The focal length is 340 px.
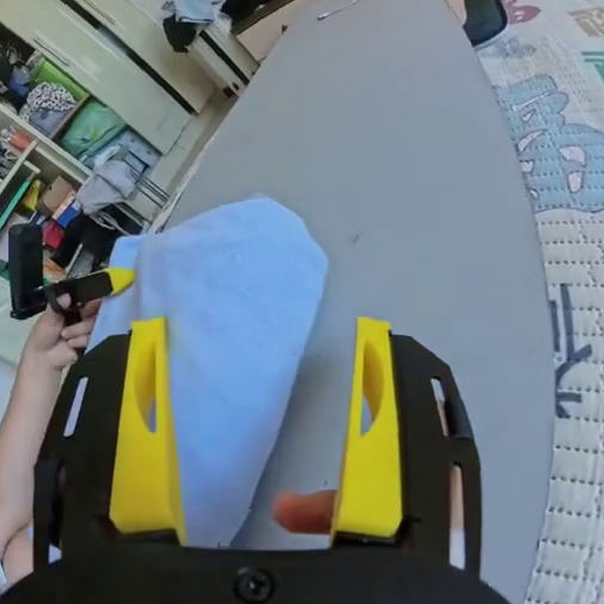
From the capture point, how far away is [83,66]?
4.952 feet

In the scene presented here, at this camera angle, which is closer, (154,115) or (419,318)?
(419,318)

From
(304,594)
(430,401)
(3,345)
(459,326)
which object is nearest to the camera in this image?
(304,594)

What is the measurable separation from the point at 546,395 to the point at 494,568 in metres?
0.075

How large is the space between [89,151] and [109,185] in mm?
796

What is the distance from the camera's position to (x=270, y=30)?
1.313 metres

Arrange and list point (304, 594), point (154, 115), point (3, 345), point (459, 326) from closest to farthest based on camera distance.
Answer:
point (304, 594)
point (459, 326)
point (3, 345)
point (154, 115)

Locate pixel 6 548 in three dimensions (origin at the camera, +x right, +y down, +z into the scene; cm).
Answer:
(-37.3, 31.8, 25.4)

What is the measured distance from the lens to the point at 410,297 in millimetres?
191

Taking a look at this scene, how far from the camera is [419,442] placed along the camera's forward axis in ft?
0.246

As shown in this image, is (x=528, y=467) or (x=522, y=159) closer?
(x=528, y=467)

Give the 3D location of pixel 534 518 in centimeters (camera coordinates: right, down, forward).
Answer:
(9.8, 8.4, 10.4)

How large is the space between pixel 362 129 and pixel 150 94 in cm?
226.2

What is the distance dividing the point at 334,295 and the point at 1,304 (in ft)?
6.408

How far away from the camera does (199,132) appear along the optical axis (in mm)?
2224

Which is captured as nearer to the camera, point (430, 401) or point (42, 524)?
point (42, 524)

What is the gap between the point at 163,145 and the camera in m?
2.035

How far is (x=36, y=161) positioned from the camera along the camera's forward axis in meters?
1.495

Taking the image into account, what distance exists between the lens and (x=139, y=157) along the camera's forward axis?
197.3 cm

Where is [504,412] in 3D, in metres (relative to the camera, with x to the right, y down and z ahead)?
(0.091, 0.047, 0.133)

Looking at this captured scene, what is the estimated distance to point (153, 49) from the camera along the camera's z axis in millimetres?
1817

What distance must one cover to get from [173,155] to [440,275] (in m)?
2.351

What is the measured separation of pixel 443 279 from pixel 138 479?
0.175 meters
